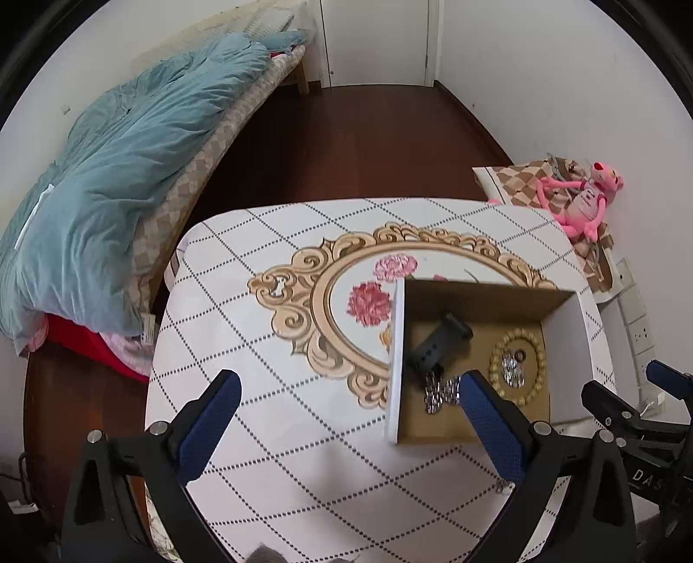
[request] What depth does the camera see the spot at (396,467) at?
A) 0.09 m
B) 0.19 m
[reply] B)
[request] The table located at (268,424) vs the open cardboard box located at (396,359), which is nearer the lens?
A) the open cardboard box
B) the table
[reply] A)
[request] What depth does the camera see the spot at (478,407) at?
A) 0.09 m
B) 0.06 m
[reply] A)
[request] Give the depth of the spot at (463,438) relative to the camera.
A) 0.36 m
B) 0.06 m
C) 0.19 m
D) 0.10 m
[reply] C)
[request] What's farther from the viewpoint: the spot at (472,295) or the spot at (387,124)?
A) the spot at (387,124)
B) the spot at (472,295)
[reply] A)
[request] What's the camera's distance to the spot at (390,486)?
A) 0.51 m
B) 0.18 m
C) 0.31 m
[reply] B)
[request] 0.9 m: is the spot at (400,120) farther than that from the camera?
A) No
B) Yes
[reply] B)
